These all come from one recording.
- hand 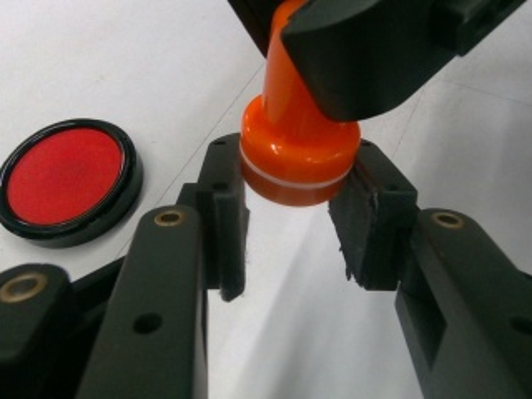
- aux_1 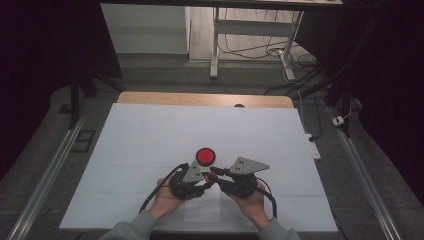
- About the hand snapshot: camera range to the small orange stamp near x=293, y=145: 0.083 metres
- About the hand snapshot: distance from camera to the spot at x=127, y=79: 0.223 metres
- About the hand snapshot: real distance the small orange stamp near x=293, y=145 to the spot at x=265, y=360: 0.091 metres
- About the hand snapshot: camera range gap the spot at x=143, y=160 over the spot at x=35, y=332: 0.141 metres
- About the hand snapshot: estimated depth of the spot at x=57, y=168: 0.175 metres
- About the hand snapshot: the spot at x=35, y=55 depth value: 0.240 metres
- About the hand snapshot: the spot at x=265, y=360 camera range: 0.137 metres
